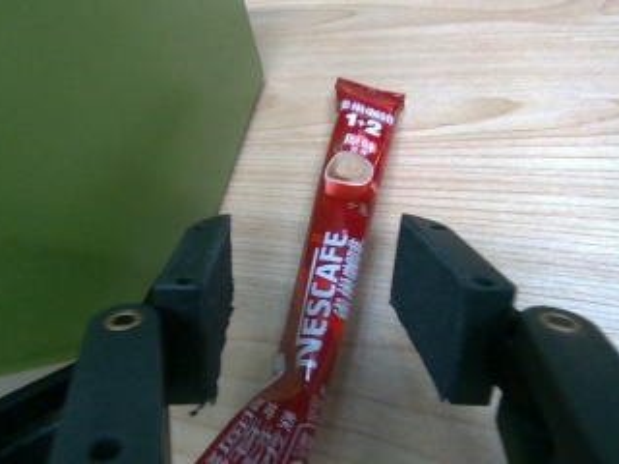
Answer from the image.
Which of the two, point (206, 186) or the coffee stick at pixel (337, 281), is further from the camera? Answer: point (206, 186)
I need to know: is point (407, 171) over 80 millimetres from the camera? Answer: yep
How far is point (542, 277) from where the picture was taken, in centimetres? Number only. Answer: 12.3
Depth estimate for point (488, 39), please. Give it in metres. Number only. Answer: 0.180
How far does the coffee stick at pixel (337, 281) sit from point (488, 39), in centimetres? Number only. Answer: 13.3
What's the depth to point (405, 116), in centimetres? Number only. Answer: 16.4
